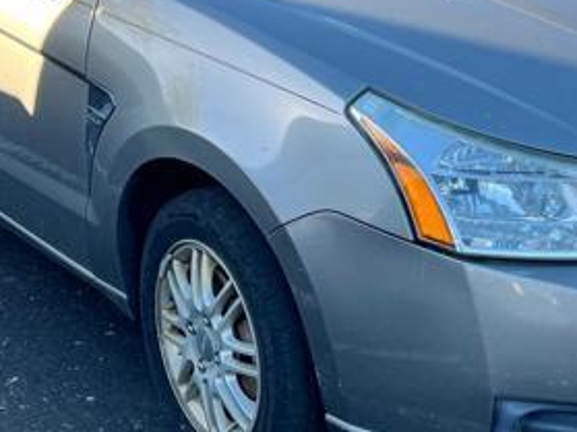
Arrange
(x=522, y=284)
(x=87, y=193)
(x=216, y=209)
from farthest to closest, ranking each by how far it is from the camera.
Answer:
(x=87, y=193), (x=216, y=209), (x=522, y=284)

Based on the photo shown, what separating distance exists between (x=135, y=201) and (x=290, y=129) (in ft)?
2.18

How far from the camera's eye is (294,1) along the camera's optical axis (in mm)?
2797

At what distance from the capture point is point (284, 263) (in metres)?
2.47

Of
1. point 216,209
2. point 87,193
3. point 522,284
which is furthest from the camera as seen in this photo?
point 87,193

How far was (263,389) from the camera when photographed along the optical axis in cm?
260

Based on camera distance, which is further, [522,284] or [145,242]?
[145,242]

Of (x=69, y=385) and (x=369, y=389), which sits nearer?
(x=369, y=389)

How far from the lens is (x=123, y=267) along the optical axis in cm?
307

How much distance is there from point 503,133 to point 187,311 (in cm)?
95

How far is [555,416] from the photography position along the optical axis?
230 centimetres

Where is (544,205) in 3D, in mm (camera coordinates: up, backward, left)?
(19, -2268, -488)

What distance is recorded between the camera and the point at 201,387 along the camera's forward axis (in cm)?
290

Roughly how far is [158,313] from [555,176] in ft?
3.73

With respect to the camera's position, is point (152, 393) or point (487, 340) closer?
point (487, 340)

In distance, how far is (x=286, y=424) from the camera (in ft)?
8.48

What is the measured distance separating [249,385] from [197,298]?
9.3 inches

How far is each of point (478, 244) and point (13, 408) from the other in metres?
1.61

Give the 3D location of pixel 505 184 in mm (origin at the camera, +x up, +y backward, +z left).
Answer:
(59, -2284, -415)

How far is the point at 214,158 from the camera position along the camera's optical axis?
8.49 ft

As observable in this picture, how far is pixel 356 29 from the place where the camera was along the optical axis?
2.64 meters

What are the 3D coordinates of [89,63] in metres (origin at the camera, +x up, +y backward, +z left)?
(0.38, -3.02, 0.49)

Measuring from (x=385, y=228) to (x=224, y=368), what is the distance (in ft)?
2.27
